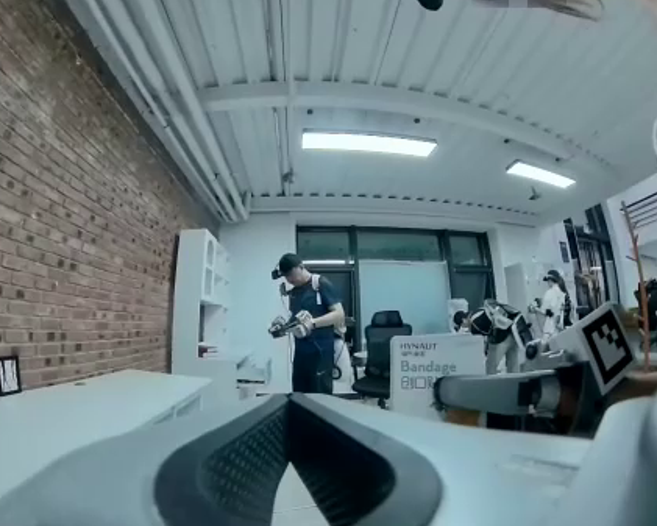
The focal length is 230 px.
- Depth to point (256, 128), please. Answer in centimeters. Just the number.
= 214.6
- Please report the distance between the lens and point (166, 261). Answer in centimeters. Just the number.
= 174.6
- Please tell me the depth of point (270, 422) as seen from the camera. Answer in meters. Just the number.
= 0.084
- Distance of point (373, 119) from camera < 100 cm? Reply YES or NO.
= NO
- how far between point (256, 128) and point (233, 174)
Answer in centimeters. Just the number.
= 78.2
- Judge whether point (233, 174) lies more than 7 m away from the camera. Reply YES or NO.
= NO
